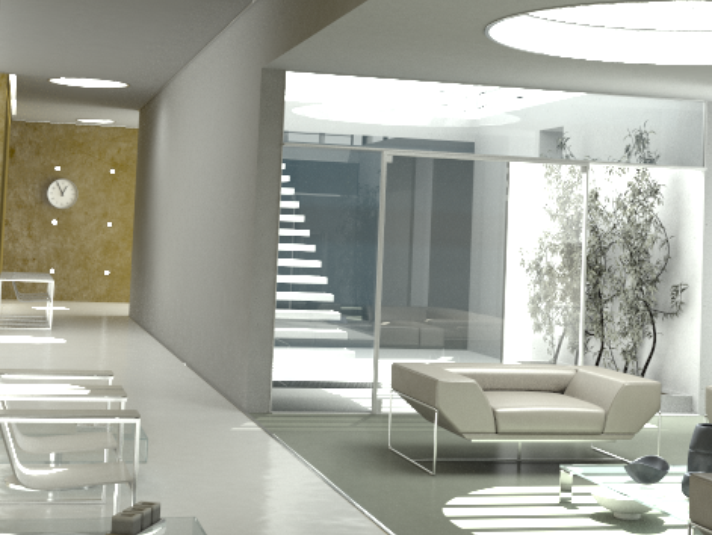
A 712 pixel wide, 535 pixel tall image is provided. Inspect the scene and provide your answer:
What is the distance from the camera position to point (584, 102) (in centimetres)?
1120

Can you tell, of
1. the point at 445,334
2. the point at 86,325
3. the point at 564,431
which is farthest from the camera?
the point at 86,325

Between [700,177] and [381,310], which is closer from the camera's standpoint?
[381,310]

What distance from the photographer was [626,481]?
22.9 feet

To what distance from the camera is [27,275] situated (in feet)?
64.1

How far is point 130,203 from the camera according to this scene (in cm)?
2523

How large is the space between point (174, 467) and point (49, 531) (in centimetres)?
313

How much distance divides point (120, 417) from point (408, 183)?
5769mm

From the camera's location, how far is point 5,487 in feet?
23.8

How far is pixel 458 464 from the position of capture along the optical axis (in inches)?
336

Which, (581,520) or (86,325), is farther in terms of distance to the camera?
(86,325)

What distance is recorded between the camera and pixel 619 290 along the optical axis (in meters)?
12.7

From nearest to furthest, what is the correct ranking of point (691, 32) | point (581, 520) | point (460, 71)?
point (581, 520), point (691, 32), point (460, 71)

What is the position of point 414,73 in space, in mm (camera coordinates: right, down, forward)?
(463, -1523, 10426)

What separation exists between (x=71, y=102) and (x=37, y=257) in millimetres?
5091

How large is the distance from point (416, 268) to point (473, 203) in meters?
0.72

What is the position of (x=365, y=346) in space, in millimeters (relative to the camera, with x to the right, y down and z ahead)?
(74, 627, 10794)

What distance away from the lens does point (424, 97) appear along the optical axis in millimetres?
10851

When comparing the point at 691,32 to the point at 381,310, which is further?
the point at 381,310

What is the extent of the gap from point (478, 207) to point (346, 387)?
1.80 m

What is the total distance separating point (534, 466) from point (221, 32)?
5.87 meters

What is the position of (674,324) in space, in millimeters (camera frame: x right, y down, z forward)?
(2840, 500, 11970)

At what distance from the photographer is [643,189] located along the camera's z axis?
39.1ft
